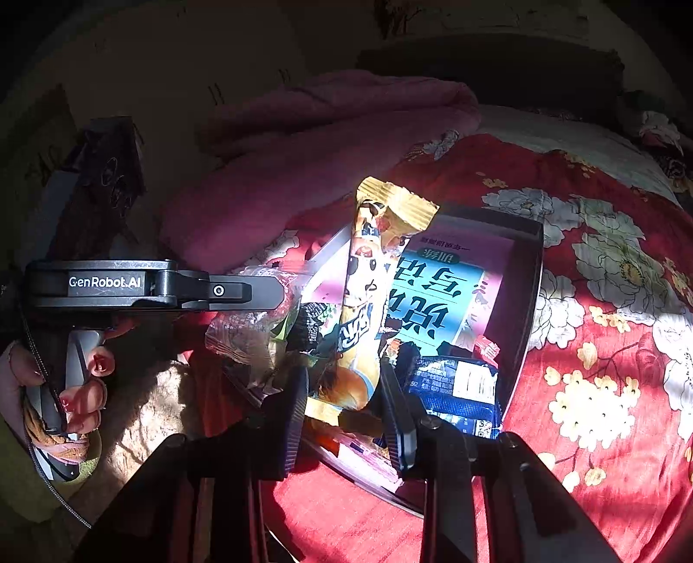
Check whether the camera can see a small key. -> nope
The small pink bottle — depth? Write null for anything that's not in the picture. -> null
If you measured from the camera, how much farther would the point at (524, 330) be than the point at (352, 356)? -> roughly 8.0 centimeters
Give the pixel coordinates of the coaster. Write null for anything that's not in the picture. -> null
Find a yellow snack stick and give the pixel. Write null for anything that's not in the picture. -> (368, 293)
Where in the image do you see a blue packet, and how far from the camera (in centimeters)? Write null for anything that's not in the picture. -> (455, 389), 12.7 centimeters
